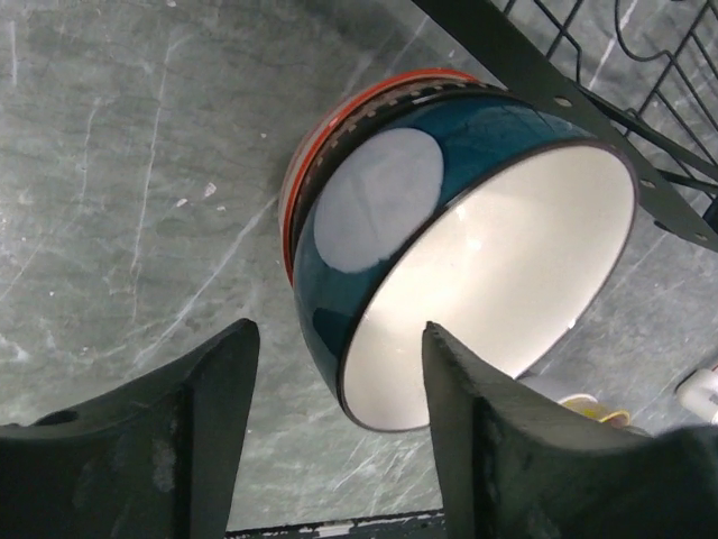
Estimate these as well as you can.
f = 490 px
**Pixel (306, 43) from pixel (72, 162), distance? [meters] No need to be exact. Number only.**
0.10

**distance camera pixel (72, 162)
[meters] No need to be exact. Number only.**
0.18

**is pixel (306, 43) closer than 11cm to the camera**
Nope.

